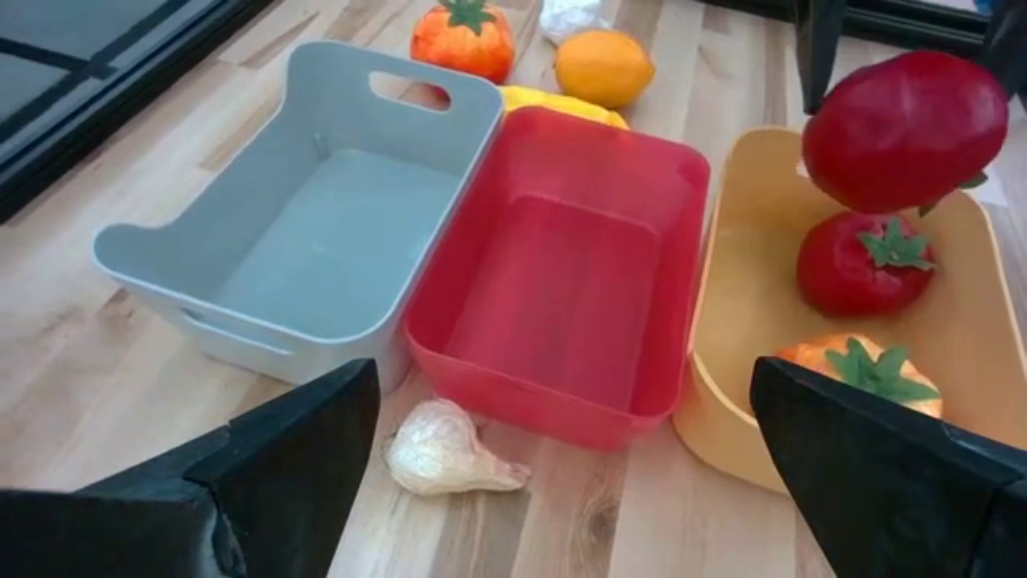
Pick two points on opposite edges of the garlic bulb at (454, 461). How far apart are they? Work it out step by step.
True size ≈ 3.4 cm
Endpoints: (425, 495), (476, 438)
Apparent size = √((476 − 425)² + (495 − 438)²) = 76 px
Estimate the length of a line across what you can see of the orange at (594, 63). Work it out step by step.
True size ≈ 7.6 cm
Endpoints: (557, 50), (648, 82)
Apparent size = √((648 − 557)² + (82 − 50)²) = 96 px
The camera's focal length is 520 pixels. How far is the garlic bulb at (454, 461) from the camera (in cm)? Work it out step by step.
Depth = focal length × true size / apparent size = 520 × 3.4 / 76 = 23.3 cm
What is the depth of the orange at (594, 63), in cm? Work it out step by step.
Depth = focal length × true size / apparent size = 520 × 7.6 / 96 = 41.2 cm
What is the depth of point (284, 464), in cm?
7.3
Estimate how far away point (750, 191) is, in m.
0.339
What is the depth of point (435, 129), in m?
0.345
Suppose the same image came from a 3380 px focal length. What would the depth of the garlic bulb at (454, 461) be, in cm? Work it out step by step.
Depth = focal length × true size / apparent size = 3380 × 3.4 / 76 = 151.2 cm
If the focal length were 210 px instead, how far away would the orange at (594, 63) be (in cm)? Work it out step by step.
Depth = focal length × true size / apparent size = 210 × 7.6 / 96 = 16.6 cm
